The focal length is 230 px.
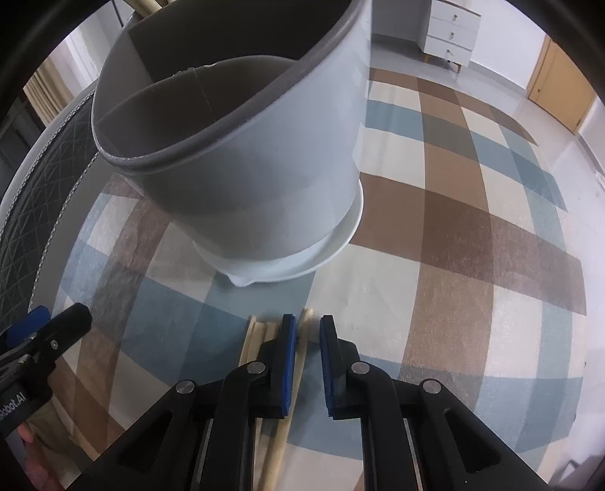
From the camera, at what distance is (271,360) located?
8.4 cm

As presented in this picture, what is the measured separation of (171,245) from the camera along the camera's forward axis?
0.516 feet

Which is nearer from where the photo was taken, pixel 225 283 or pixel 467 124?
pixel 225 283

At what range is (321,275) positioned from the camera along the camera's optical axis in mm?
140

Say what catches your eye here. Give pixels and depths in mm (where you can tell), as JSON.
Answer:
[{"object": "grey utensil holder", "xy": [264, 159], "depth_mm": 53}, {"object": "checked rug", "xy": [472, 234], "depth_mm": 143}, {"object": "chopsticks", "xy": [261, 335]}]

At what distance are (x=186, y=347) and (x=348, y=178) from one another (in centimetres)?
13.5

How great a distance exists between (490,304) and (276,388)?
0.481ft

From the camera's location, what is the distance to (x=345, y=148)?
73 millimetres

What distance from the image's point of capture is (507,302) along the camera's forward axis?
0.122 m

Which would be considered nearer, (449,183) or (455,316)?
(455,316)

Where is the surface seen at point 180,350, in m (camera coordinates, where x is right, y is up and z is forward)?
(-0.083, -0.057, 0.127)

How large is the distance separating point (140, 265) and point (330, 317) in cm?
15.3

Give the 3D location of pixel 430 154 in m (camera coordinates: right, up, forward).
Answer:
(0.111, 0.098, 0.175)

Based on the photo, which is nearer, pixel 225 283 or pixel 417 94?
pixel 225 283

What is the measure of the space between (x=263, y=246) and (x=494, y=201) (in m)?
0.198

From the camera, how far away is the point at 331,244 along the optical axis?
131mm

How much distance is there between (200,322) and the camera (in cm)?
13.4

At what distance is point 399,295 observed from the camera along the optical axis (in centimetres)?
13.2
